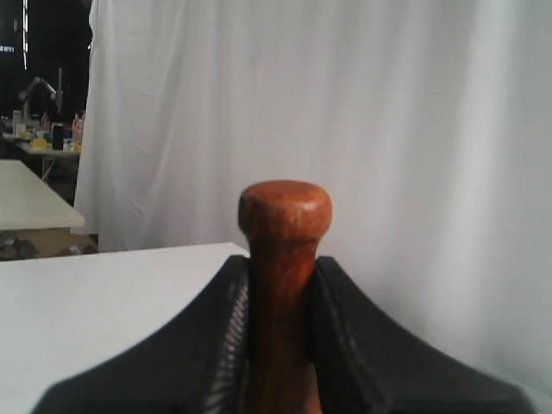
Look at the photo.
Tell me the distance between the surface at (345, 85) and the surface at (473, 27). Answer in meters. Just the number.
0.246
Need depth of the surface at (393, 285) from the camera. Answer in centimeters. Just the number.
77.9
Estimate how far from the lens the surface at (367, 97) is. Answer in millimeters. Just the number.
786
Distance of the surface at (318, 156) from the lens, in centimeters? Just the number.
88.4
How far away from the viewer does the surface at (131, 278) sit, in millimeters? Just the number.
813
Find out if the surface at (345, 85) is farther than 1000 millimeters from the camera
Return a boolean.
False
